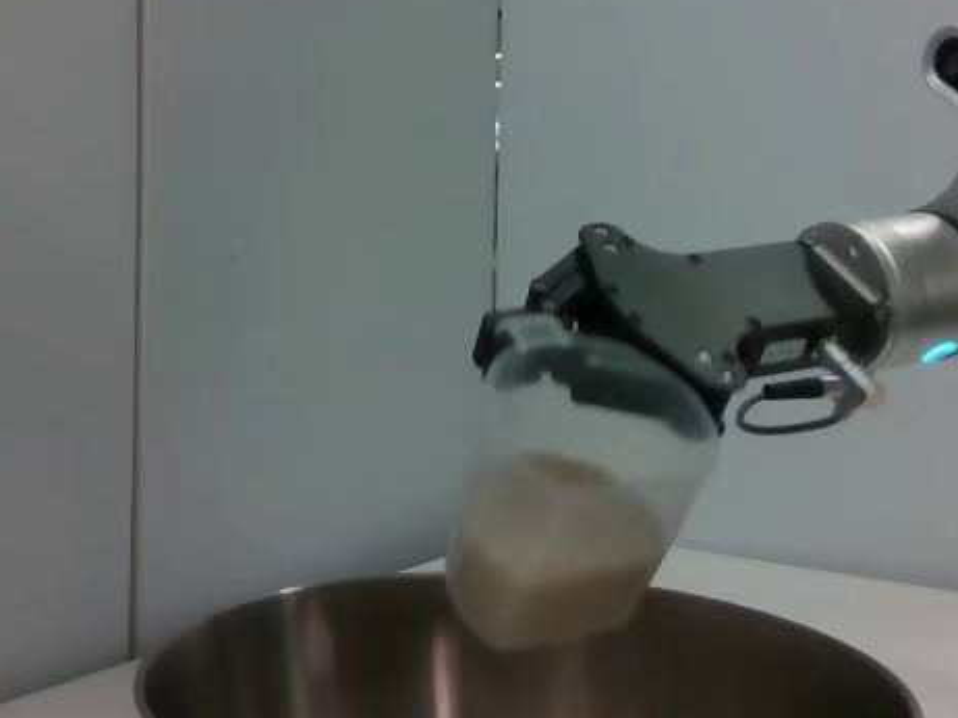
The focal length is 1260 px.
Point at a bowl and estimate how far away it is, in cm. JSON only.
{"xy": [359, 675], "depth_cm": 44.2}
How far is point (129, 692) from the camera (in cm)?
59.9
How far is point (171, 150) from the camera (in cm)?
68.2
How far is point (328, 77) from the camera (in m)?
0.800
